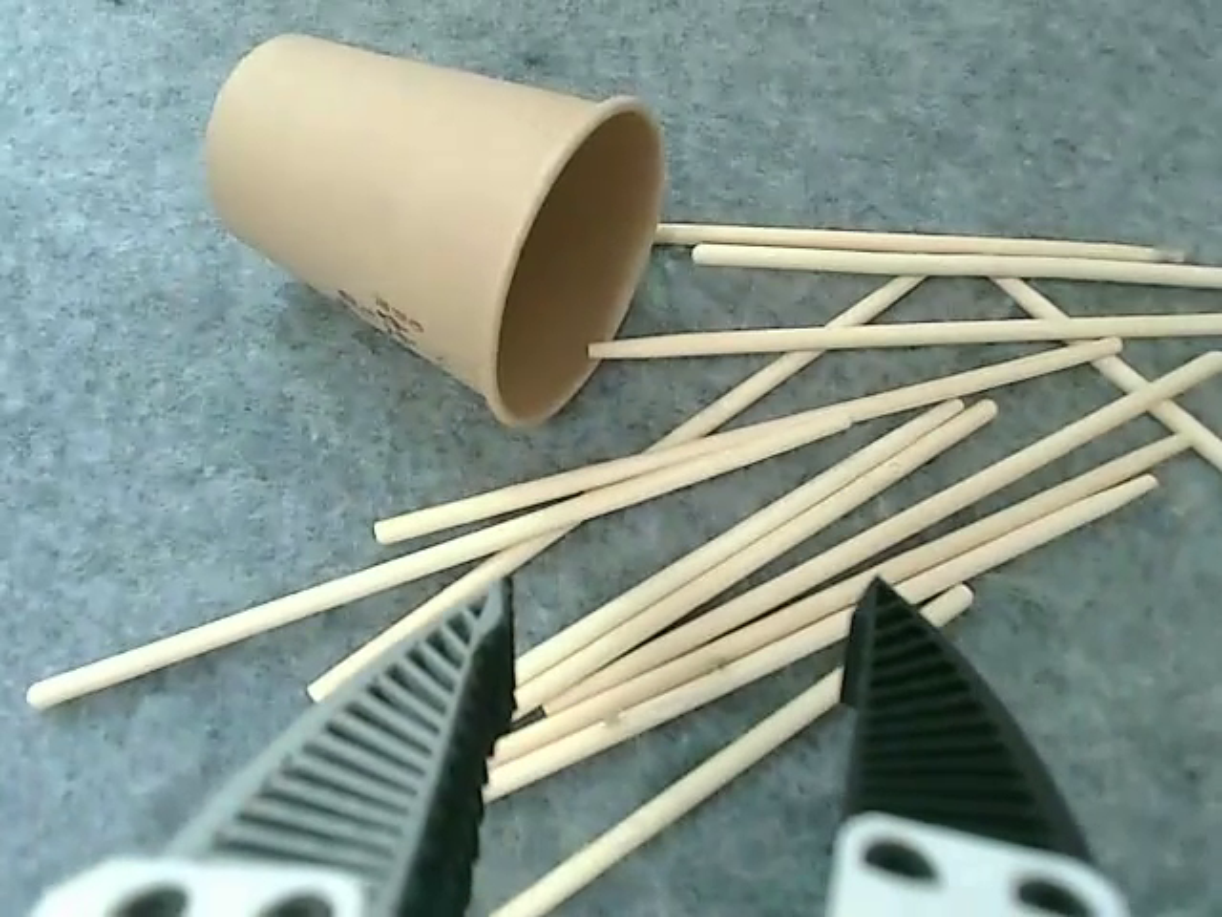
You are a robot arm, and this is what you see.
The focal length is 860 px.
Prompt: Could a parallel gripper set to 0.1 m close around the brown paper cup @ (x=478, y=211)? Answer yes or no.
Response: yes

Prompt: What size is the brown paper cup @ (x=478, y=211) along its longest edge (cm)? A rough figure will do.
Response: around 9 cm

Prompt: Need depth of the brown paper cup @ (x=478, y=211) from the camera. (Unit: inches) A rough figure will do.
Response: around 6 in

